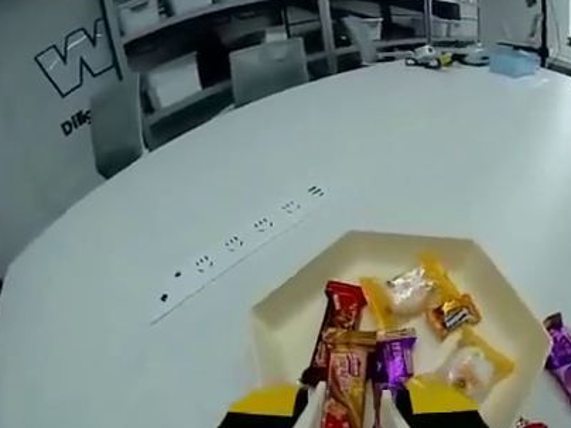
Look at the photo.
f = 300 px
Operator: I need the depth offset of the spot at (248, 55) relative to the spot at (197, 277), please. Measure in millimetres. Reply in plain English.
Robot: The extra depth of the spot at (248, 55) over the spot at (197, 277) is 1324 millimeters.
Operator: Which is the far one, the spot at (546, 95) or the spot at (348, 28)? Reply in plain English.
Robot: Between the spot at (546, 95) and the spot at (348, 28), the more distant from the lens is the spot at (348, 28).
Operator: Depth of the spot at (421, 43) from the viewer? Measure in millimetres. Reply in plain English.
Robot: The camera sees the spot at (421, 43) at a depth of 2718 millimeters.
Operator: Kindly provide the distance between the spot at (348, 28) and the spot at (546, 95). Measure in millimetres. Reply in plain English.
Robot: The vector from the spot at (348, 28) to the spot at (546, 95) has a length of 1410 millimeters.
Operator: What depth does the camera see the spot at (317, 182) at? Measure in millimetres. Reply in plain English.
Robot: From the viewpoint of this photo, the spot at (317, 182) is 412 millimeters away.
Operator: What's the range from the camera to the spot at (249, 247)? Measure in millimetres. Reply in plain English.
Robot: Relative to the camera, the spot at (249, 247) sits at a depth of 334 millimeters.
Operator: Straight-line distance, the spot at (317, 182) to the spot at (421, 43)? Measure in millimetres. Reply in plain English.
Robot: The straight-line distance between the spot at (317, 182) and the spot at (421, 43) is 3312 millimeters.
